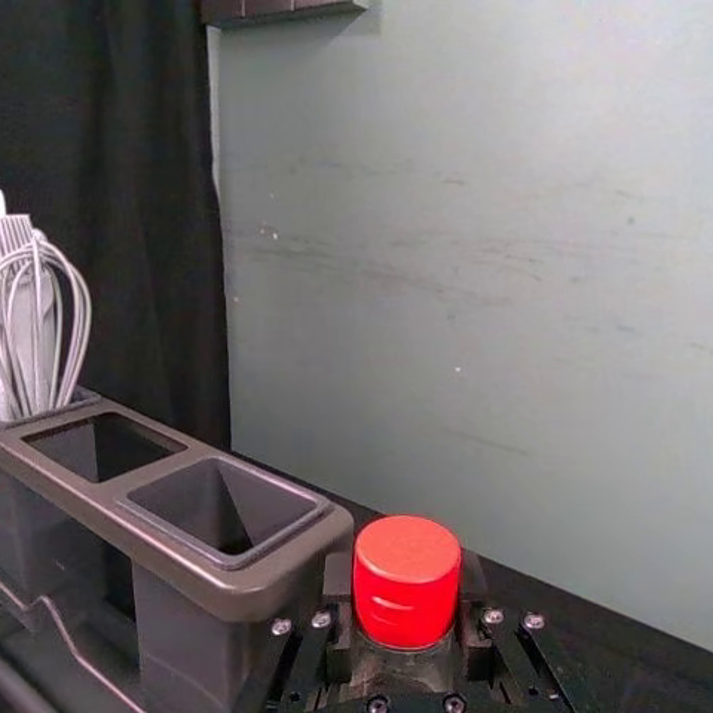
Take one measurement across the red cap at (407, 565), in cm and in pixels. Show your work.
Actual span ~ 3.0 cm
Edge pixels: (407, 516), (407, 651)
Span in the image = 651 - 516 = 135 px
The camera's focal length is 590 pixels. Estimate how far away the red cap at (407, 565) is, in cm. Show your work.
Distance from the camera = focal length * actual span / span in the image = 590 * 3.0 / 135 = 13.1 cm
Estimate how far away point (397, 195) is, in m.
0.757
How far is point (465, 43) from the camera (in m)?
0.660
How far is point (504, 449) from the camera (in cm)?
75.7
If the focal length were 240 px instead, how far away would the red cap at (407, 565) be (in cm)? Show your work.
Distance from the camera = focal length * actual span / span in the image = 240 * 3.0 / 135 = 5.3 cm
